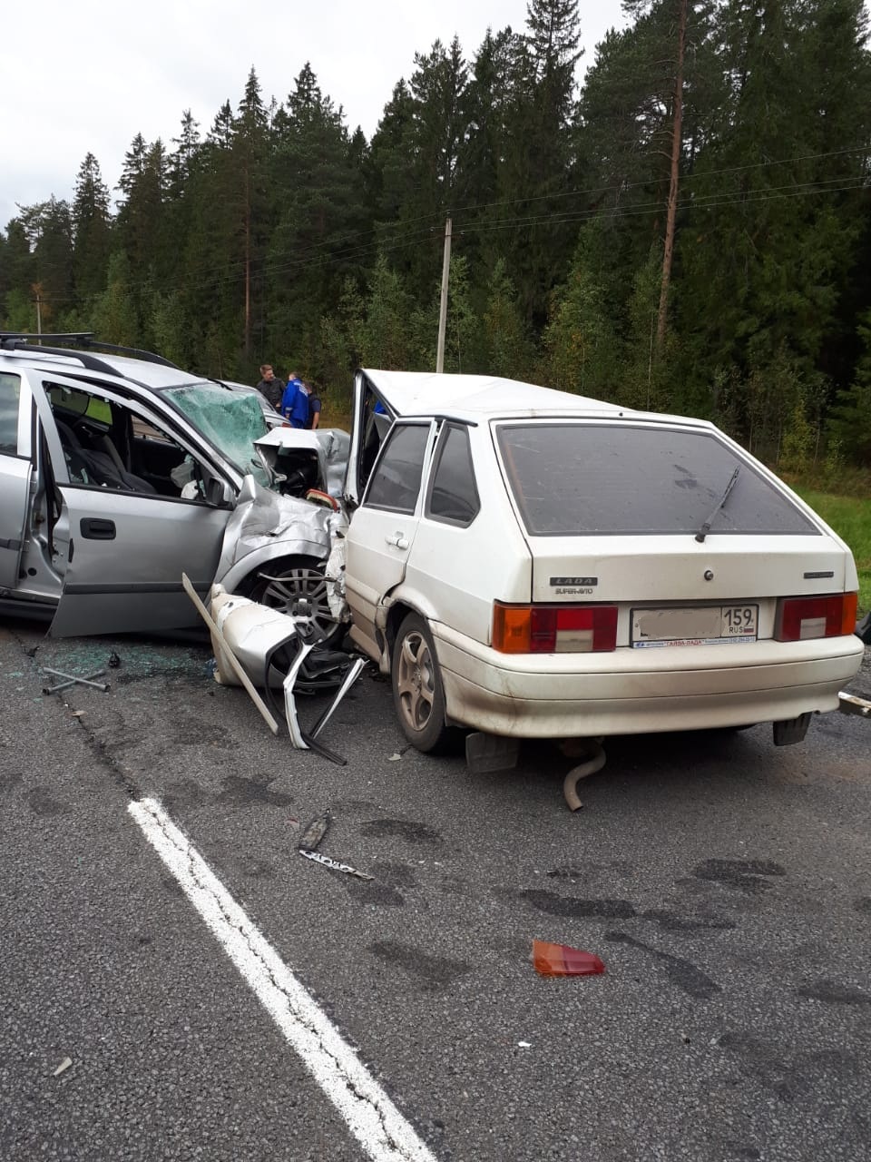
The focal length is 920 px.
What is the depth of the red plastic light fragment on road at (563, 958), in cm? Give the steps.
Endpoints: (532, 957), (605, 969)
True size ~ 21.5 cm
Size in the image = sqrt((605 - 532)**2 + (969 - 957)**2) = 74 px
Depth = focal length * true size / size in the image = 920 * 21.5 / 74 = 267.3 cm
